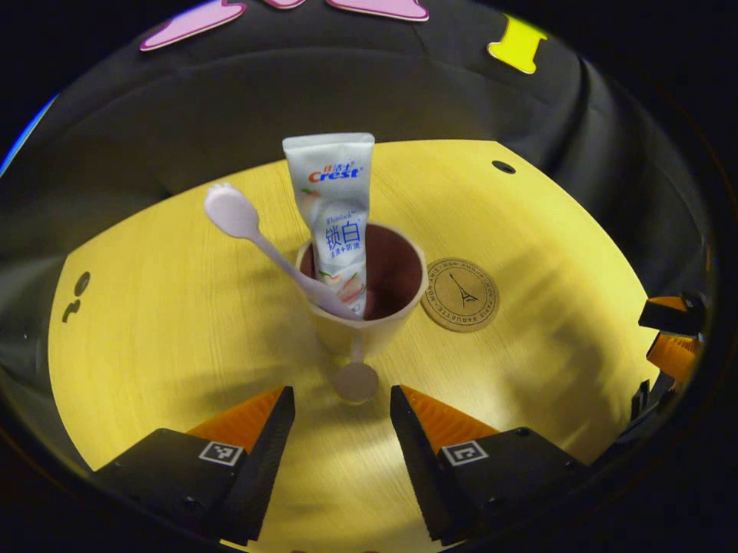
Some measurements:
Guess how far the wooden desktop at column 174, row 322 is from the lens. About 0.191 m from the camera.
How far is the white toothpaste tube at column 334, row 219 from me, looking through this camera? About 0.122 m.
The round cork coaster at column 460, row 294 vs the point at column 310, row 165, which is nearer the lens? The point at column 310, row 165 is the nearer one.
is the point at column 521, row 354 closer than 0.12 m to the camera
Answer yes or no. No
How far away from the viewer does the cream cup at column 363, row 326 sit? 0.114 m.
which one is more distant the point at column 424, row 130 or the point at column 310, row 442 The point at column 424, row 130 is deeper.
Which of these two is further from the camera: the point at column 321, row 390, the point at column 303, row 179? The point at column 321, row 390 is deeper.
What's the distance to the point at column 179, row 402 from the camera position? About 0.146 m.
